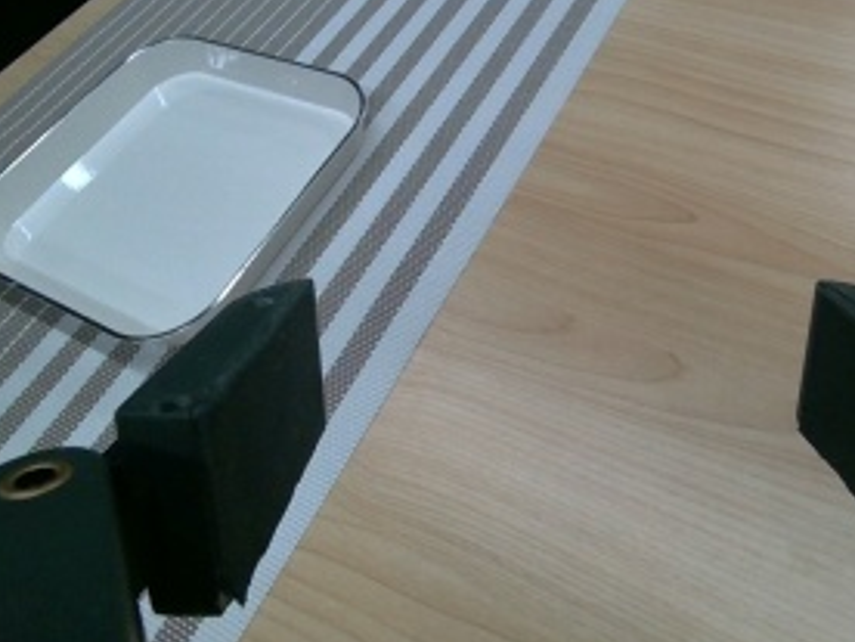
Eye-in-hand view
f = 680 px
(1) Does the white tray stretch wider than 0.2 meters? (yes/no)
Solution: no
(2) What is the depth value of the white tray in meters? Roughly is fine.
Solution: 0.32
